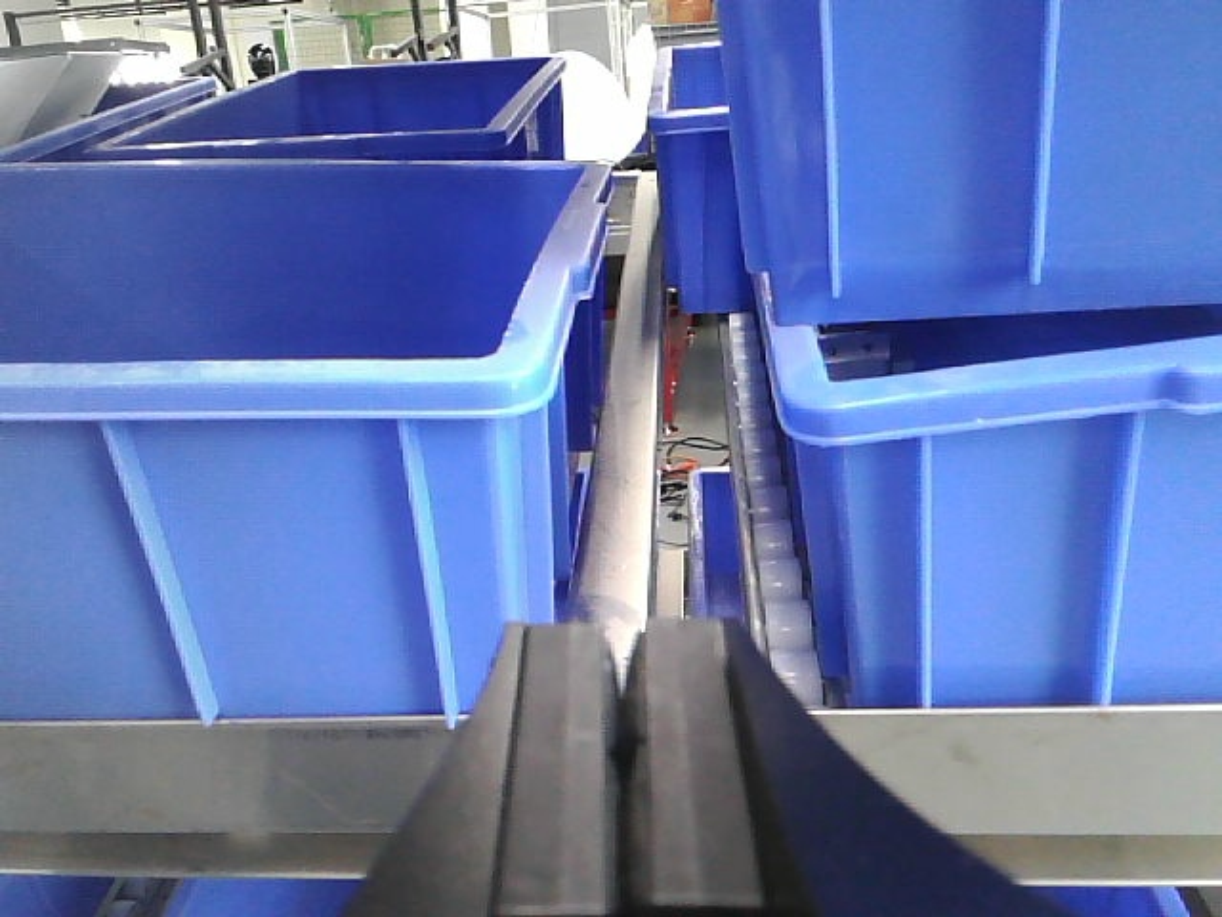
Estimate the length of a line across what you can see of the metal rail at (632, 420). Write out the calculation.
Actual span ≈ 3.7 cm
Edge pixels: (599, 418), (658, 423)
Apparent span = √((658 − 599)² + (423 − 418)²) = 59 px
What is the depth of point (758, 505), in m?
0.535
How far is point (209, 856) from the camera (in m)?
0.405
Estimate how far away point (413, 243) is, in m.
0.620
